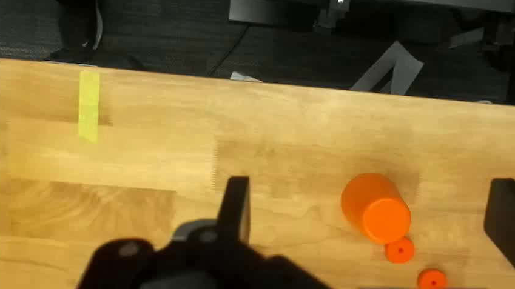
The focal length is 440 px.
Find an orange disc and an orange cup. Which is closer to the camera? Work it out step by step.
Orange disc: pixel (397, 251), depth ≈ 58.7 cm
Orange cup: pixel (375, 209), depth ≈ 50.2 cm
Compare the depths: 50.2 < 58.7
Closer: orange cup
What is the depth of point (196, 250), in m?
0.109
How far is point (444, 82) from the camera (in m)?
1.356
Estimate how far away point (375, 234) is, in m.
0.506
